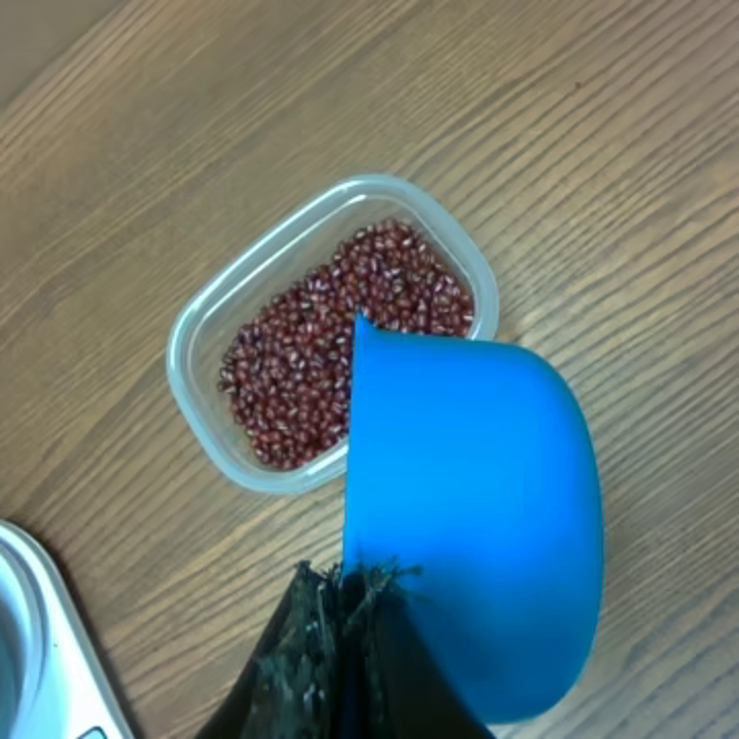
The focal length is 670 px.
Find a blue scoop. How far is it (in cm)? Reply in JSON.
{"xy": [475, 483], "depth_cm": 10.2}
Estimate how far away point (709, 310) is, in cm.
34.0
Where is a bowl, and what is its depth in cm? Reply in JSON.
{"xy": [370, 198], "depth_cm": 33.2}
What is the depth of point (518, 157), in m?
0.382
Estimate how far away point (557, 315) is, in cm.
36.0
